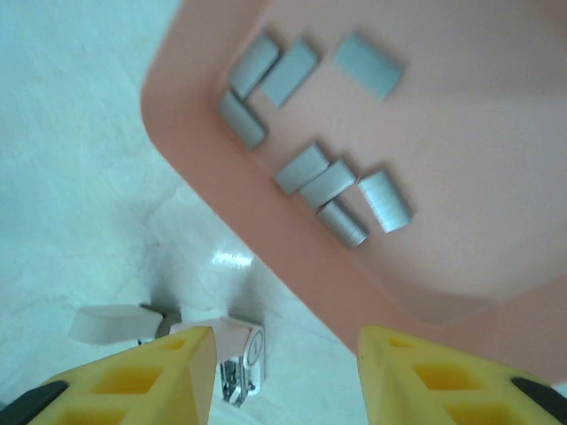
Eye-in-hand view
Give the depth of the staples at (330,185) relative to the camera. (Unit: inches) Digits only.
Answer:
6.6
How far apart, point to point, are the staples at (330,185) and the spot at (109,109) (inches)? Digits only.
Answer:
5.3
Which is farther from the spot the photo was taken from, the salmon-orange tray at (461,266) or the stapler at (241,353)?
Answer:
stapler
